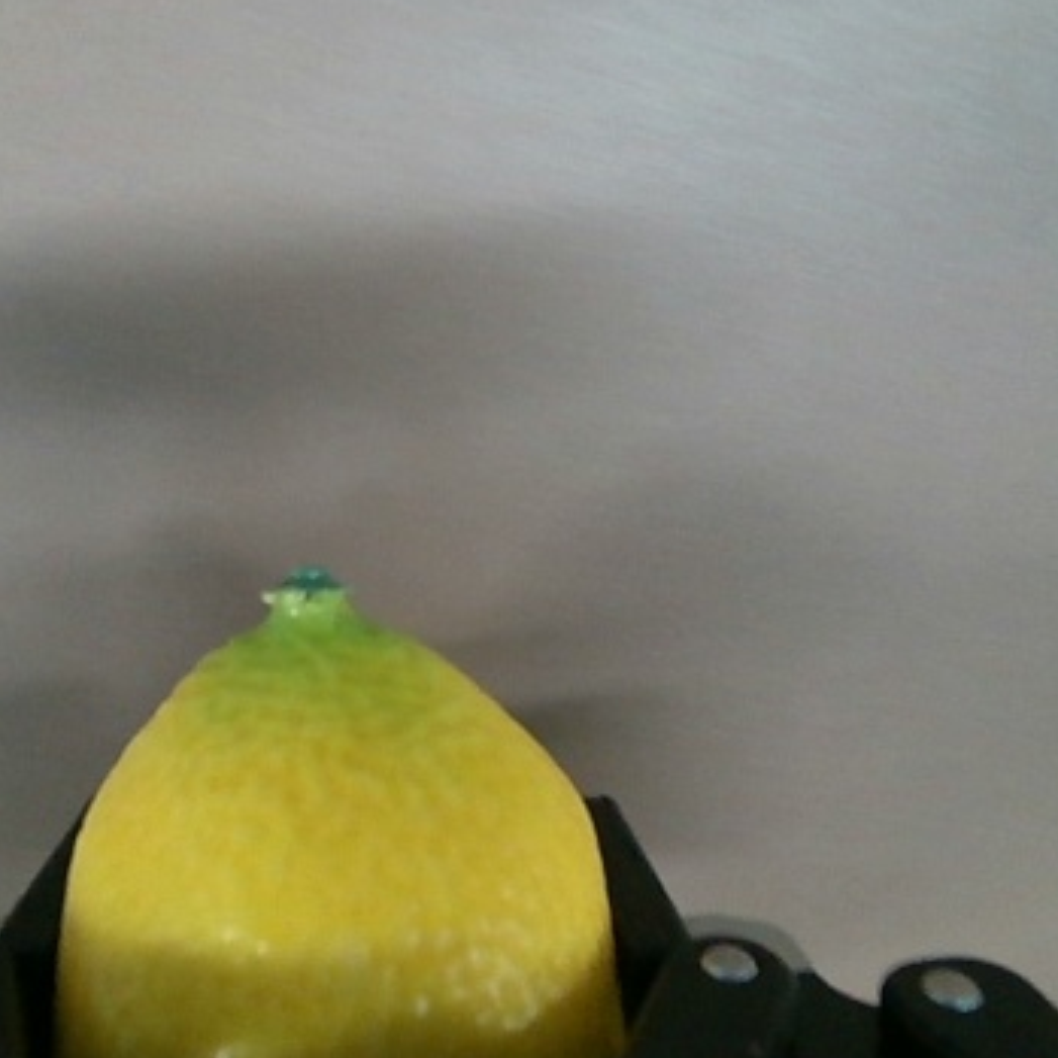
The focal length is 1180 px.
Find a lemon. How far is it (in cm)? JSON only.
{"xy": [338, 904], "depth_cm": 9.8}
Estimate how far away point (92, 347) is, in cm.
18.9
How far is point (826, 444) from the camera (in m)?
0.19
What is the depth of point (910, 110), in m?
0.18
